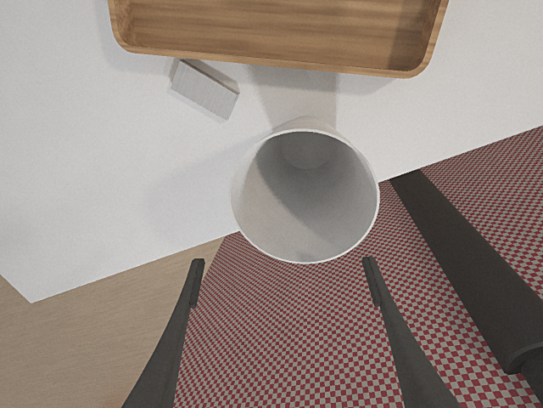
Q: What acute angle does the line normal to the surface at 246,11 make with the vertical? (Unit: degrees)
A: 0
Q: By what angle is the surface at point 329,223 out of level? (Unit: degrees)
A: 83
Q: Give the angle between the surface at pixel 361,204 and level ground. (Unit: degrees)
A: 84
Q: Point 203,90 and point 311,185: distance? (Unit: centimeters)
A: 13
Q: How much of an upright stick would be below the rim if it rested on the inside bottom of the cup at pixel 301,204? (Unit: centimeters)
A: 13
